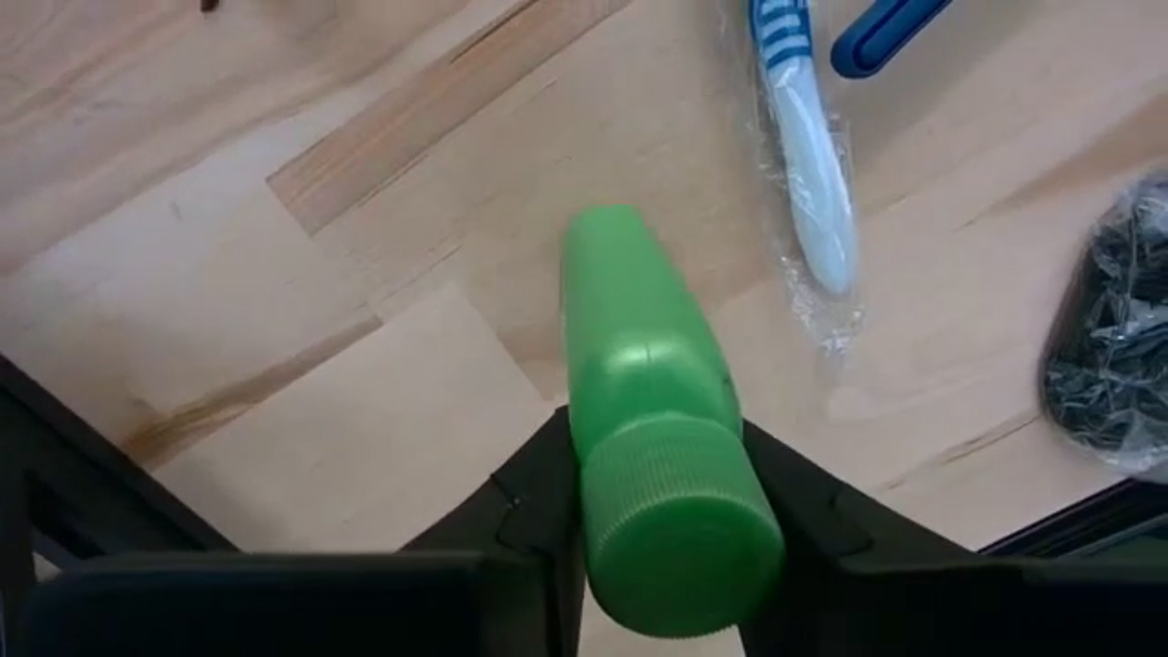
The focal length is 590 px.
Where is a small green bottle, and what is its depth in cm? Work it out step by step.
Location: (630, 347)
Opposite edges: (572, 431), (740, 410)
Size in the image = √((740 - 572)² + (431 - 410)²) = 169 px
True size ≈ 2.4 cm
Distance = focal length · true size / size in the image = 590 · 2.4 / 169 = 8.4 cm
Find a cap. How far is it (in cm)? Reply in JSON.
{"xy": [590, 480], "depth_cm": 7.4}
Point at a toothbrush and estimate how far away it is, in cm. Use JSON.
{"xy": [803, 165], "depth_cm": 14.4}
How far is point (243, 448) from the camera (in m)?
0.168
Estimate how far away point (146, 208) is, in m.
0.138
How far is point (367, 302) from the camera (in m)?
0.153
